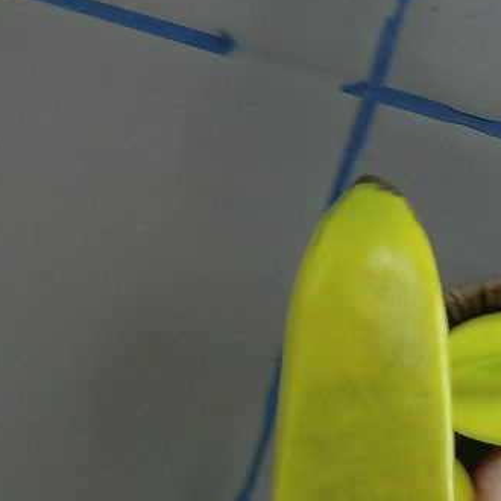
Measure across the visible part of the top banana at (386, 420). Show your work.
Actual span: about 3.5 cm
Edges: (279, 416), (450, 423)
Span in the image = sqrt((450 - 279)^2 + (423 - 416)^2) = 171 px
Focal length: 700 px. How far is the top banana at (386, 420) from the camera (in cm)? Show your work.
Depth = focal length * actual span / span in the image = 700 * 3.5 / 171 = 14.3 cm
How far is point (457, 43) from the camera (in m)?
0.414
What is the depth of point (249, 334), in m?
0.421
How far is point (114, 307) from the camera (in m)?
0.429
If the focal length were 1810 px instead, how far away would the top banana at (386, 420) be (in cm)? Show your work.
Depth = focal length * actual span / span in the image = 1810 * 3.5 / 171 = 37.0 cm
